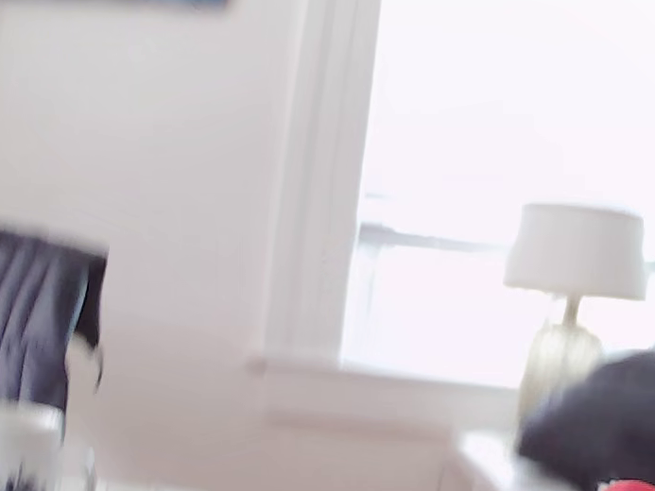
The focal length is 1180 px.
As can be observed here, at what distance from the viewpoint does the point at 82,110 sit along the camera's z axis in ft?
6.638

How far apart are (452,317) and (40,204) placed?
767 mm

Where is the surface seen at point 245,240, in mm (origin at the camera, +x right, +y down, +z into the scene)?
(-144, -9, 2026)

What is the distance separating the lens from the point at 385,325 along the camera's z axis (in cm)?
206.2

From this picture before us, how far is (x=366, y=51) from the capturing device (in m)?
2.029

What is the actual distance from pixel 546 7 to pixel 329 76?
415 mm

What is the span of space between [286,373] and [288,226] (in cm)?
25.5

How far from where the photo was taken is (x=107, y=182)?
2024 millimetres

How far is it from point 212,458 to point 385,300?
417 mm

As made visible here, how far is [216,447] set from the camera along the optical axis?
6.638 ft

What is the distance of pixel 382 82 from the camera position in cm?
205.7

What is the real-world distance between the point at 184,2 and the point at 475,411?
0.891 meters

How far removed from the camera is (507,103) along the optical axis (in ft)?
6.756

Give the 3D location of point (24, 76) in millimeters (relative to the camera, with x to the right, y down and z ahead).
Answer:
(-559, -308, 2019)

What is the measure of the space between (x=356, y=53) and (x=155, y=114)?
371mm

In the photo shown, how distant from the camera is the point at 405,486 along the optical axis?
2.020 m

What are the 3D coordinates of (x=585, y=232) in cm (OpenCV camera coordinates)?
(33.8, -1.7, 151.3)

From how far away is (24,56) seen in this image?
2.018 metres
